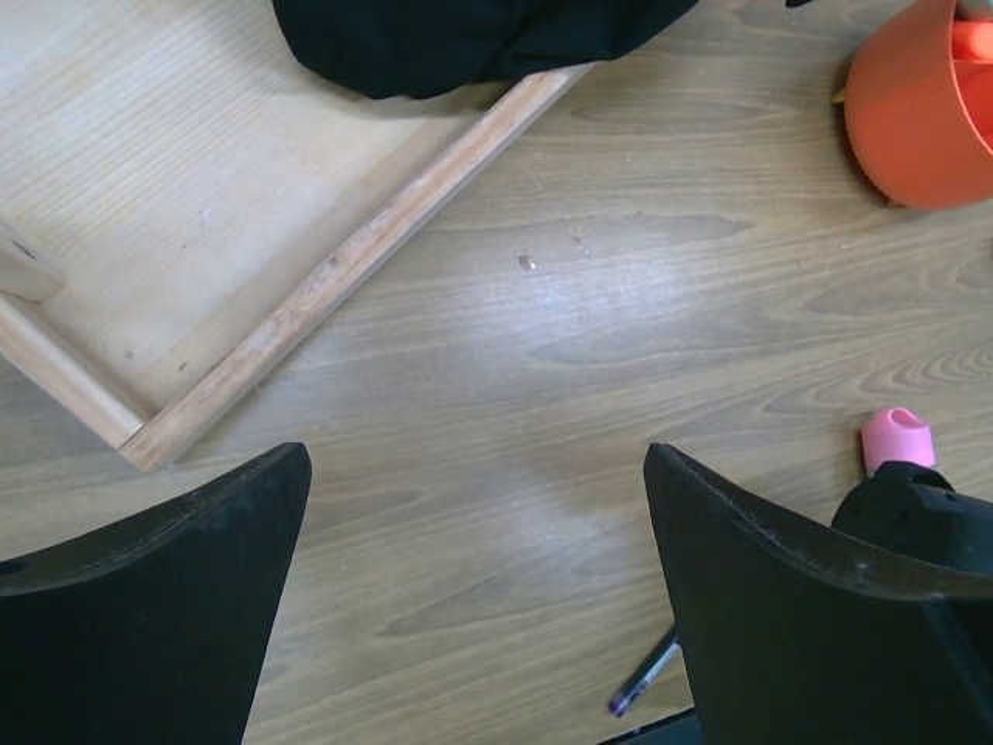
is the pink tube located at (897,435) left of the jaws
nope
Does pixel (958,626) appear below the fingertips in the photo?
Yep.
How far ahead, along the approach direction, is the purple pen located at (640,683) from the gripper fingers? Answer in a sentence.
For the fingertips to be even with the purple pen located at (640,683), the arm must advance 1.5 centimeters.
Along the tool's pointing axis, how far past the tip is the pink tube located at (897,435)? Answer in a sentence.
Looking down the gripper's axis, the fingertips are behind the pink tube located at (897,435) by 15.6 centimeters.
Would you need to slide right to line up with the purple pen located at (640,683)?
yep
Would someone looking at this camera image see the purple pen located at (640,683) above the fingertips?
Nope.
